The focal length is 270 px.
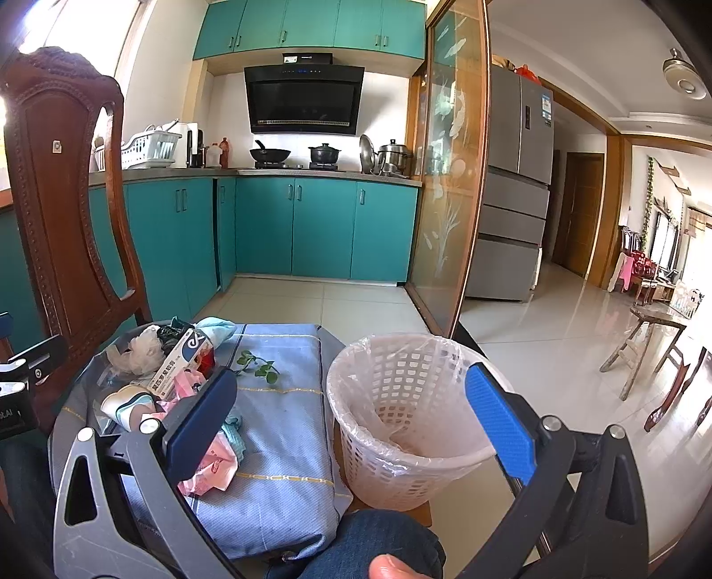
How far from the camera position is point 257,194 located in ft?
5.708

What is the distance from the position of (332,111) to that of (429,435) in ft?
7.345

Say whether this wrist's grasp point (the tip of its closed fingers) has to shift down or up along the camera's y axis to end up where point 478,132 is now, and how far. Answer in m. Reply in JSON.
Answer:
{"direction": "up", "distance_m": 0.728}

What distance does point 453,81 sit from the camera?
3.813ft

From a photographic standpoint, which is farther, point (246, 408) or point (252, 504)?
point (246, 408)

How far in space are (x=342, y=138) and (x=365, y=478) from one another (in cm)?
235.0

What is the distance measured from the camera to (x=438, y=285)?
146.0 cm

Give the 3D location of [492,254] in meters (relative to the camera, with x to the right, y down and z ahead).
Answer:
(1.043, -0.256, 1.834)

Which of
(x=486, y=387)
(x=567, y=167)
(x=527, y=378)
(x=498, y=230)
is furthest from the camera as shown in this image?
(x=567, y=167)

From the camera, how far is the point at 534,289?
92.92 inches

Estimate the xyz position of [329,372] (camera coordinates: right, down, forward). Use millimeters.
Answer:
(-32, 117, 374)

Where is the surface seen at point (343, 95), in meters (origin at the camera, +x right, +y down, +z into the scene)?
(-0.071, -1.500, 1.739)

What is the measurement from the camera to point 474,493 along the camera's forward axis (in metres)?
0.569

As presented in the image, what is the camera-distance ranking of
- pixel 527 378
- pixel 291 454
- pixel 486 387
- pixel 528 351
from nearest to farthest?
pixel 486 387, pixel 291 454, pixel 527 378, pixel 528 351

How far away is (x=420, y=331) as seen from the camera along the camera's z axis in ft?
4.912

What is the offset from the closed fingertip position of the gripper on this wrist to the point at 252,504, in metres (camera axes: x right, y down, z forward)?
(-0.108, 0.193, 0.080)

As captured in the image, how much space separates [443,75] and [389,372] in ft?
5.908

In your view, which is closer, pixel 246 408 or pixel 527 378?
pixel 246 408

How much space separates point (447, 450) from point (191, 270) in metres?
1.329

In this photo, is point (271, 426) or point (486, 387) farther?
point (271, 426)

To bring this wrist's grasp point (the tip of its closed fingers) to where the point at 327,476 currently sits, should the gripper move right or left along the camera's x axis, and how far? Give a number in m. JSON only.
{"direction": "left", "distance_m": 0.029}

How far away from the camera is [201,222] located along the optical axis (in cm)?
127.6

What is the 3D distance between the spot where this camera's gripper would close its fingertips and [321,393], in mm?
298

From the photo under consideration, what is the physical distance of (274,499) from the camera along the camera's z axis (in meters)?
0.221

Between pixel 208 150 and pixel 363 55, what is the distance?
143.9 cm

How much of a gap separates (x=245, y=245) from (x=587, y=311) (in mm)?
3158

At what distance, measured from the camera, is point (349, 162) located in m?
2.153
